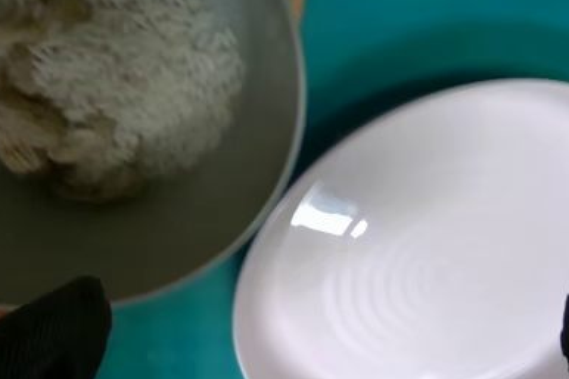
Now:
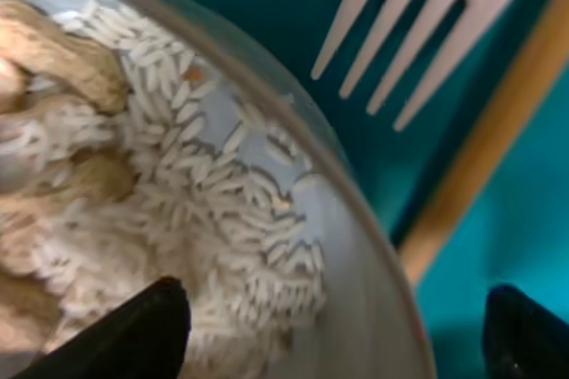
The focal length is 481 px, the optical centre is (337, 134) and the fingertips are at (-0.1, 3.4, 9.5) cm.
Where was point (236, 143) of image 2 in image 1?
out of view
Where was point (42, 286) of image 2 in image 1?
[47, 104]
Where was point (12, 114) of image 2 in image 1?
out of view
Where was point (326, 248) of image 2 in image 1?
[233, 26]
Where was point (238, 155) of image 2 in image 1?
out of view
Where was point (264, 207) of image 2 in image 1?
[183, 5]
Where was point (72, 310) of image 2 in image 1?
[74, 116]
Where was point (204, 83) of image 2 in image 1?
out of view
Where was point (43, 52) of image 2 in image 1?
out of view
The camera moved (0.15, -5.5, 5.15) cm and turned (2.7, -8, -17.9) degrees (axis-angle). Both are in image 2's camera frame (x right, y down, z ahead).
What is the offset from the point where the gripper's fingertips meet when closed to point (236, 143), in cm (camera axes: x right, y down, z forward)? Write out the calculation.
Match in image 1: out of view, so can't triangulate
Estimated depth ~ 9.2 cm
Right of the camera = (x - centre x) * depth / focal length = (236 - 337) * 9.2 / 481 = -1.9 cm
Down from the camera = (y - centre y) * depth / focal length = (143 - 134) * 9.2 / 481 = 0.2 cm
From the fingertips = (right, down, depth) - fingertips = (-1.9, 0.2, 9.2) - (-0.1, 3.4, 9.5) = (-1.8, -3.2, -0.3) cm
If I closed now, would that point be between the fingertips? no
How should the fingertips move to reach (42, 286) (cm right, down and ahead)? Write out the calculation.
Match in image 1: (47, 104)
Lens distortion: small
Without the rotation = (47, 104) rotated by (-2.7, 8, 17.9) degrees = (150, 56)
Parallax in y = 56 - 286 = -230 px
Pixels from centre = 56 - 134 = -78 px
Depth = (focal length * move down - pixels from centre * move ahead) / parallax = (481 * (-5.5) - (-78) * 5.15) / (-230) = (-2645.5 - (-401.7)) / (-230) = -2243.8 / (-230) = 9.8 cm
Right of the camera = (x - centre x) * depth / focal length = (42 - 337) * 9.8 / 481 = -6.0 cm
Down from the camera = (y - centre y) * depth / focal length = (286 - 134) * 9.8 / 481 = 3.1 cm
From the fingertips = (right, down, depth) - fingertips = (-6.0, 3.1, 9.8) - (-0.1, 3.4, 9.5) = (-5.9, -0.3, 0.3) cm
If I closed now, would that point be between the fingertips? no
